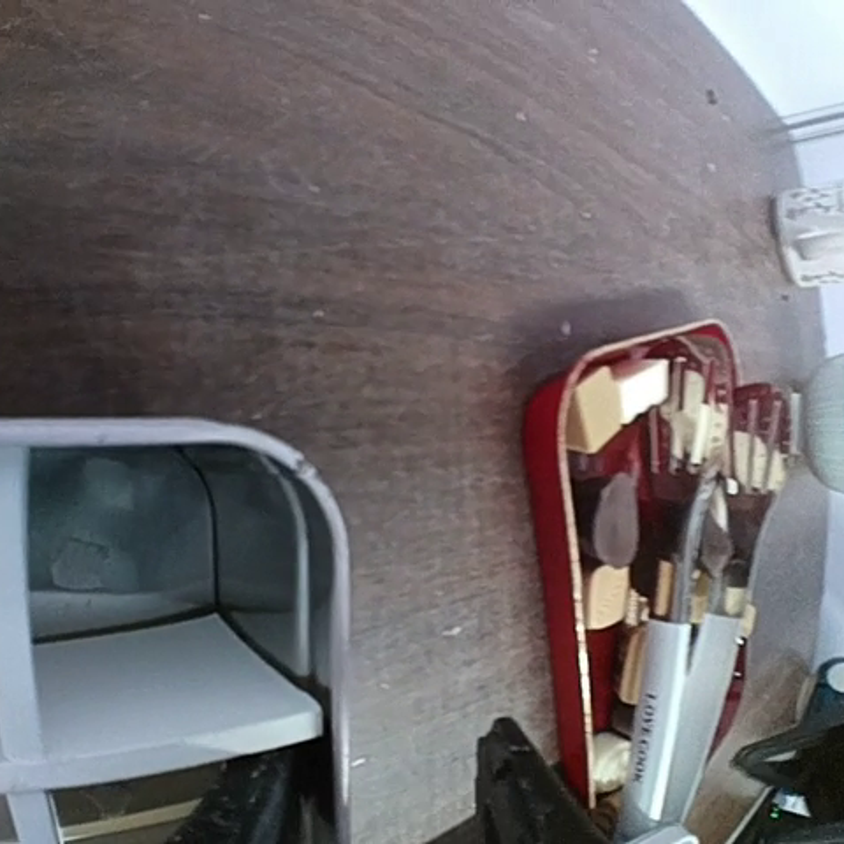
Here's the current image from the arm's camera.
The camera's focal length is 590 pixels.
TCP to the white bowl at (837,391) along tool axis = 26 centimetres.
L/R of the white bowl w.r.t. gripper = Right.
